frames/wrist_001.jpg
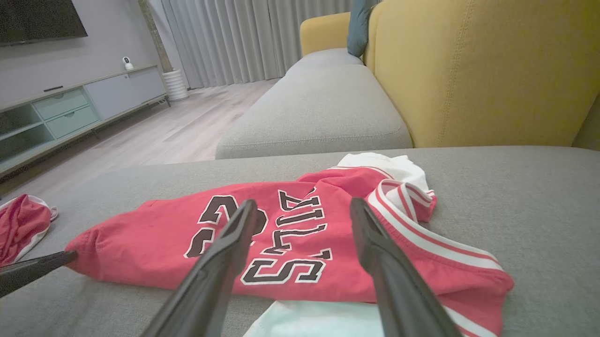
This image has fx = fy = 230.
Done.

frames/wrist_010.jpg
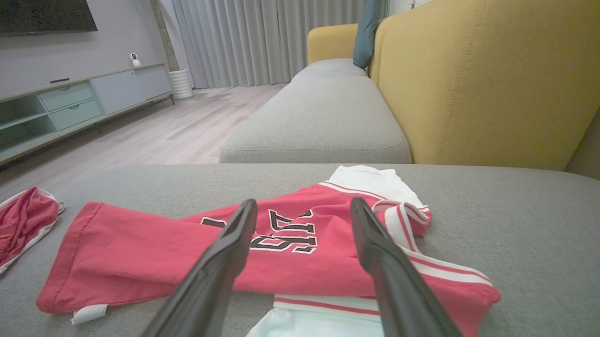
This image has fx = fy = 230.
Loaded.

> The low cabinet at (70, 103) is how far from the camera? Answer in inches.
About 69.8 inches.
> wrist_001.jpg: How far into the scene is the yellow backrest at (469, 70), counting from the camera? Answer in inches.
I'd estimate 16.7 inches.
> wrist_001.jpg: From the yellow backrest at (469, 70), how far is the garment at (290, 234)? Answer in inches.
Estimated: 18.3 inches.
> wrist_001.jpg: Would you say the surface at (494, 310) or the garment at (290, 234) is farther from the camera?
The garment at (290, 234).
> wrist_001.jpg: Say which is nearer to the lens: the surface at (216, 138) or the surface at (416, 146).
The nearer one is the surface at (416, 146).
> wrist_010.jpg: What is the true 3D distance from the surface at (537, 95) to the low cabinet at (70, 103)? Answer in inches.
Close to 106.9 inches.
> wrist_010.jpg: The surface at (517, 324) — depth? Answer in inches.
The surface at (517, 324) sits about 7.2 inches away.
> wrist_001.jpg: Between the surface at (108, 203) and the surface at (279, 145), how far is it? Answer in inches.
~15.2 inches
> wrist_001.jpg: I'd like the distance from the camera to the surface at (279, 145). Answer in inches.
The surface at (279, 145) sits about 24.5 inches away.
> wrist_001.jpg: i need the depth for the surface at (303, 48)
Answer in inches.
102.0 inches from the camera.
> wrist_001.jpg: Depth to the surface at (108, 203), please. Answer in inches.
Roughly 15.5 inches from the viewpoint.
